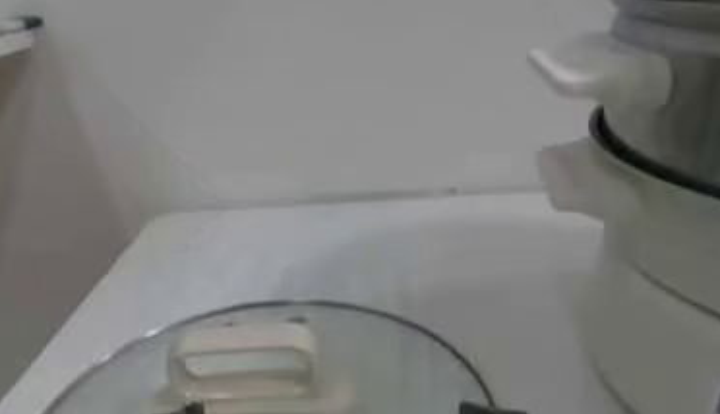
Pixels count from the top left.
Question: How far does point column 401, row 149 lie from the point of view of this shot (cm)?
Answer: 67.9 cm

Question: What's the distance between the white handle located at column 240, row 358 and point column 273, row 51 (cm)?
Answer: 38.3 cm

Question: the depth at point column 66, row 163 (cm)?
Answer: 69.3 cm

